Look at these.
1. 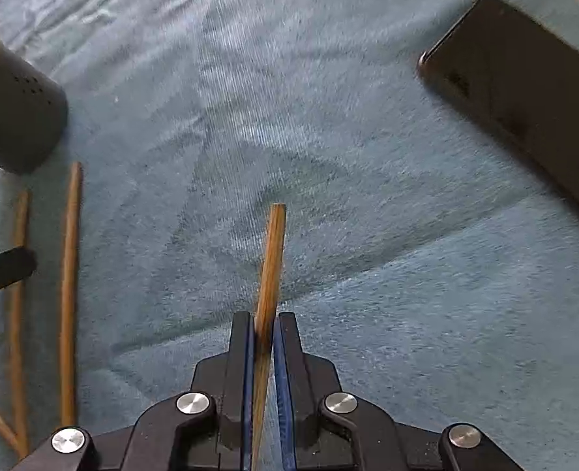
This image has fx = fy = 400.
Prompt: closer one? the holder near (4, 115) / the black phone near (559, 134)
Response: The black phone.

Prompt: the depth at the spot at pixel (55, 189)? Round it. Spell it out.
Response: Twenty-three centimetres.

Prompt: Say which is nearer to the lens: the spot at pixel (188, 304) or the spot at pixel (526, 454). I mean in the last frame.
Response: The spot at pixel (526, 454).

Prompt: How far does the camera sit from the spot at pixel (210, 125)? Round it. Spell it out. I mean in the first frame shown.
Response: Twenty-one centimetres.

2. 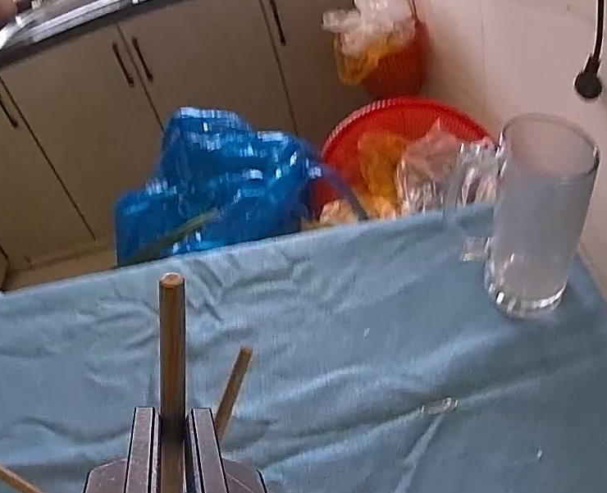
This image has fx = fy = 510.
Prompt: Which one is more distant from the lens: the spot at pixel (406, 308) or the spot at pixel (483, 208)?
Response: The spot at pixel (483, 208).

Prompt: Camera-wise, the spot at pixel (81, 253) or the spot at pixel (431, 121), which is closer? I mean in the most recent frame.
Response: The spot at pixel (431, 121).

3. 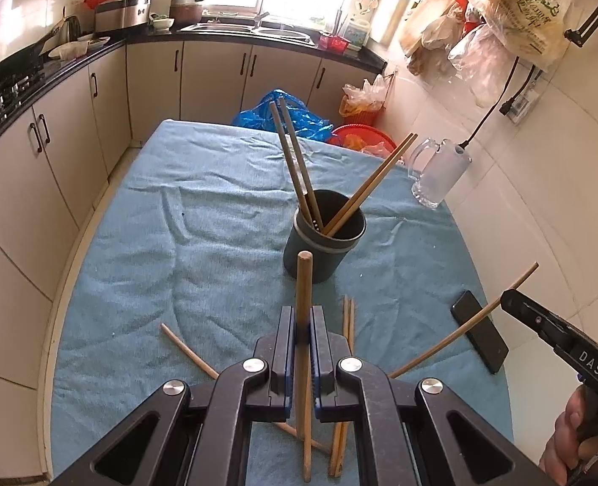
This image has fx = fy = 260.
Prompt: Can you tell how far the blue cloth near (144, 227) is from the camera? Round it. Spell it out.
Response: Thirty-three centimetres.

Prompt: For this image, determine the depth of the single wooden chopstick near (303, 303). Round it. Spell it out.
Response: Twelve centimetres.

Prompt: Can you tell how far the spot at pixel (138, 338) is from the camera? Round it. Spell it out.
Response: Twenty-four centimetres.

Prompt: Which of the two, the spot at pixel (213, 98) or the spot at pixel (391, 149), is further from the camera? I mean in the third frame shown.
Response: The spot at pixel (213, 98).

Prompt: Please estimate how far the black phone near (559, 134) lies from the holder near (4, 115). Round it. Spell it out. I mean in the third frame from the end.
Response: Thirty-one centimetres.

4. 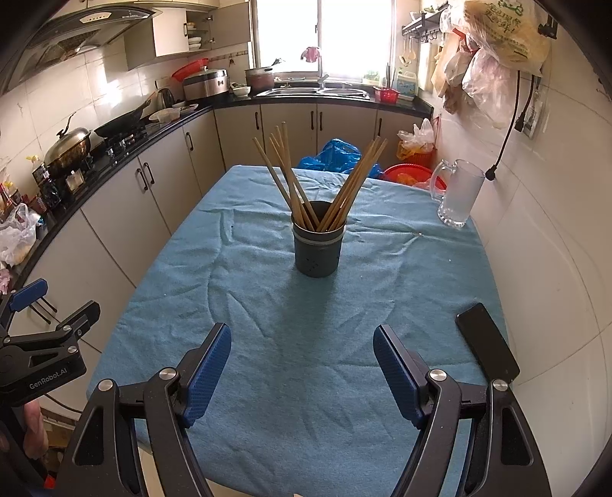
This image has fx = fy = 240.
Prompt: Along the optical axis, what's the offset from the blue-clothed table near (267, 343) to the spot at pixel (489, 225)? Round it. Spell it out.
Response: Twenty-five centimetres.

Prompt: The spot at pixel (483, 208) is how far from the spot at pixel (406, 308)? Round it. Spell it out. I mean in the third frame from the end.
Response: Sixteen centimetres.

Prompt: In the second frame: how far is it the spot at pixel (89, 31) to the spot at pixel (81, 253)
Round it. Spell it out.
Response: Eighty-one centimetres.

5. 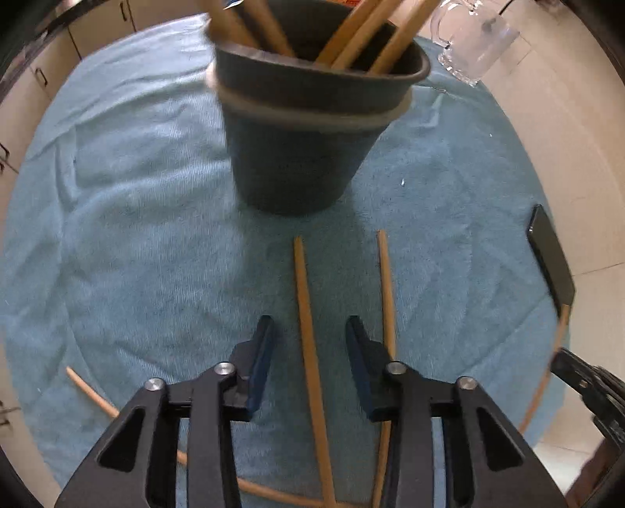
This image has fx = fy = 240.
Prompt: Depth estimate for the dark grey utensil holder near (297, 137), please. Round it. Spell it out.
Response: Seven centimetres.

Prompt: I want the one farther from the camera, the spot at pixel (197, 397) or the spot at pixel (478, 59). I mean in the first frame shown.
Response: The spot at pixel (478, 59).

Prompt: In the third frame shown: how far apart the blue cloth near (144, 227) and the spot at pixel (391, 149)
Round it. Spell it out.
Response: Ninety-two centimetres.

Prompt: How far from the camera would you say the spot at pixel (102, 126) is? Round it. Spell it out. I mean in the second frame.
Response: One hundred thirty-three centimetres.

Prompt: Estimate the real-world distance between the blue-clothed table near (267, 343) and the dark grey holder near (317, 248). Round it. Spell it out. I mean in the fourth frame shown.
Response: Fifteen centimetres.

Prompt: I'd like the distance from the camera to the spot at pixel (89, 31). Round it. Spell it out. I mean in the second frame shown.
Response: One hundred fourteen centimetres.

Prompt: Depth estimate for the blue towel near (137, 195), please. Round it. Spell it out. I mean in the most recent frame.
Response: Thirteen centimetres.

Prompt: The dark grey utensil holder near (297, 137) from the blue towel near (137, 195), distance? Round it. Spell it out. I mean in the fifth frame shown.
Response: Twelve centimetres.

